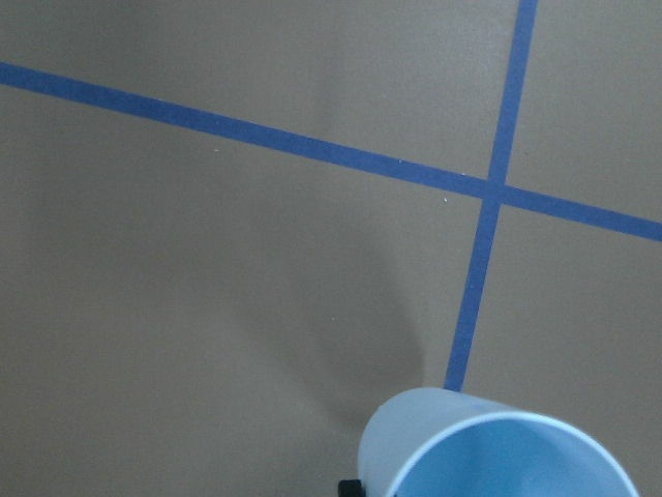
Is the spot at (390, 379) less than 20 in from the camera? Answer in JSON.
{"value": true}
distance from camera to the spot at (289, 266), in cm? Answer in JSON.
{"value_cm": 23.6}
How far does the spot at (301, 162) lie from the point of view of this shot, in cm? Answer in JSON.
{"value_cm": 23.6}
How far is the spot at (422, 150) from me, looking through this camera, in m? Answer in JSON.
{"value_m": 0.243}
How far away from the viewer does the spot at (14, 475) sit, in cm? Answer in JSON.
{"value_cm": 22.2}
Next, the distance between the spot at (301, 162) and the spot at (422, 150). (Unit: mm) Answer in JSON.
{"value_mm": 62}
